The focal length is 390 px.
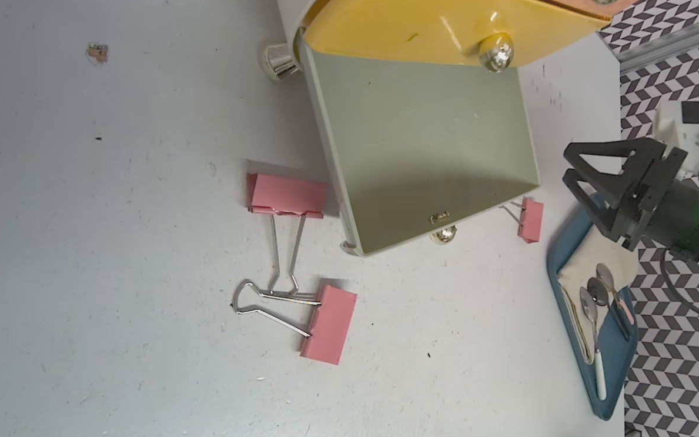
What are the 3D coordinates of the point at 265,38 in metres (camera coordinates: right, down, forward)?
(-0.057, -0.124, 0.315)

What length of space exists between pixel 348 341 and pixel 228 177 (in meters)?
0.15

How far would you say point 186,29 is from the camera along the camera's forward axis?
28.6 centimetres

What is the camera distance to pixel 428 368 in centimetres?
37.7

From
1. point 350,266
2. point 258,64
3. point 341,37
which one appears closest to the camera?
point 341,37

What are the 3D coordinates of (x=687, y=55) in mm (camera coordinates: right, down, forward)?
(665, -305, 671)

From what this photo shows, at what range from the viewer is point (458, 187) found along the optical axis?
343 mm

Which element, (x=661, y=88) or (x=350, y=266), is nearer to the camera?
(x=350, y=266)

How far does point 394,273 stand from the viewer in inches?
14.33

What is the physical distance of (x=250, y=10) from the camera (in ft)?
1.02

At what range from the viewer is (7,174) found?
235mm

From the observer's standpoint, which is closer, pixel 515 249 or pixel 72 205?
pixel 72 205

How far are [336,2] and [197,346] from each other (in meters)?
0.21

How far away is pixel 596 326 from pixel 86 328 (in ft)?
2.02

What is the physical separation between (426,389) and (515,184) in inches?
8.08

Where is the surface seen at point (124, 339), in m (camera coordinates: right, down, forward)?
(-0.122, 0.065, 0.251)

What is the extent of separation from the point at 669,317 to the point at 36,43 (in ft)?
2.97

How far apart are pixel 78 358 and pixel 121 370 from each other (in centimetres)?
2.1

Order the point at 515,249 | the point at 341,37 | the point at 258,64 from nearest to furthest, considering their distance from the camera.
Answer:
the point at 341,37, the point at 258,64, the point at 515,249

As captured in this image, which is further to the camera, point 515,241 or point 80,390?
point 515,241

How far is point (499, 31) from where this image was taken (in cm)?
23.2

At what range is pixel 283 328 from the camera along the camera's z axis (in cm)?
30.1

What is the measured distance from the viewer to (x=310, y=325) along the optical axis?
1.002 ft
